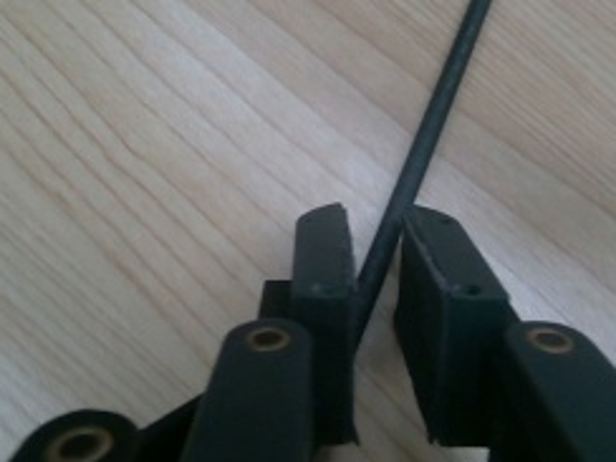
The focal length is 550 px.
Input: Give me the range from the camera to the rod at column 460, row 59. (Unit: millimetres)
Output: I'd estimate 125 mm.
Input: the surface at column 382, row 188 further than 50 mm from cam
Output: yes
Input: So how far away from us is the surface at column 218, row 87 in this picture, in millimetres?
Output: 127 mm, roughly.
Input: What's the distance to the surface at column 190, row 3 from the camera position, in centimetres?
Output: Roughly 13.4 cm.
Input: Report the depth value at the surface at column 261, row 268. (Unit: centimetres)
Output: Depth: 11.5 cm.
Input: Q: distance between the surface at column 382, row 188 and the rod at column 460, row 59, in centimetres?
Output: Approximately 3.6 cm.
